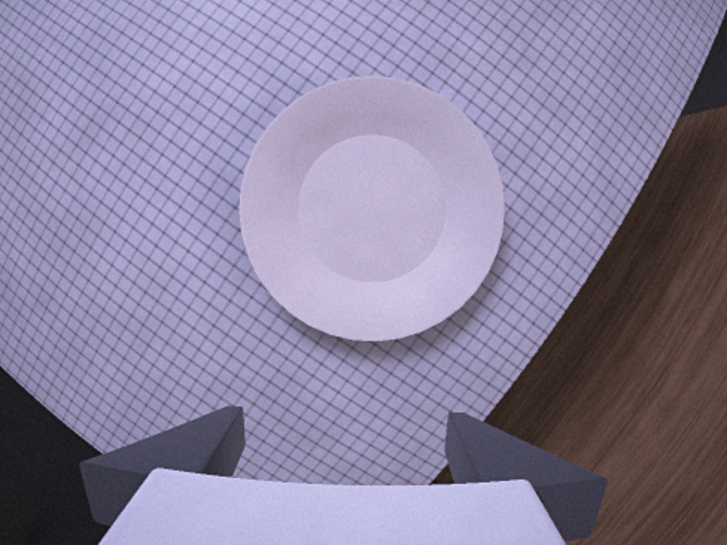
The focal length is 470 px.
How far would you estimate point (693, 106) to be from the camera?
1.183 meters

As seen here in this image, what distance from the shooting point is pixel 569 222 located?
0.422 m

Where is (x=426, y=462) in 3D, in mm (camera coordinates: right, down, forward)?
(64, 194, 449)

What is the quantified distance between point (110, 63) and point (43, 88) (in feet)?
0.278

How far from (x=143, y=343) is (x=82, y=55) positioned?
0.977 feet

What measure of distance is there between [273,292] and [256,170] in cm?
10.5

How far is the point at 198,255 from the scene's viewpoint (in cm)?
41.1

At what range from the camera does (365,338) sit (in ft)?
1.324

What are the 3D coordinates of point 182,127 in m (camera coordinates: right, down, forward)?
(-0.167, -0.132, 0.394)

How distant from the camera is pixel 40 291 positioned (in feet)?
1.337

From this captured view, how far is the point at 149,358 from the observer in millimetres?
422

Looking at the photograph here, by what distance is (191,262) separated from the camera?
1.350 feet

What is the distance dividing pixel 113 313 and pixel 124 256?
0.191 ft

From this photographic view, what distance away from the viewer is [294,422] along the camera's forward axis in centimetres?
43.6
